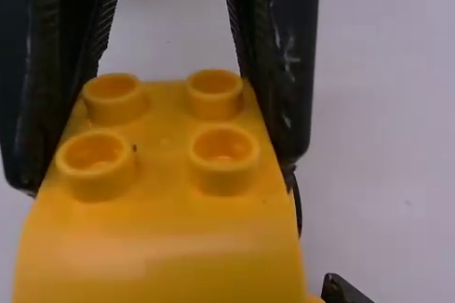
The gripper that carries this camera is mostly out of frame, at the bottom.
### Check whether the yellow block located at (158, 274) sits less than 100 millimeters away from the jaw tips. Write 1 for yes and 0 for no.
1

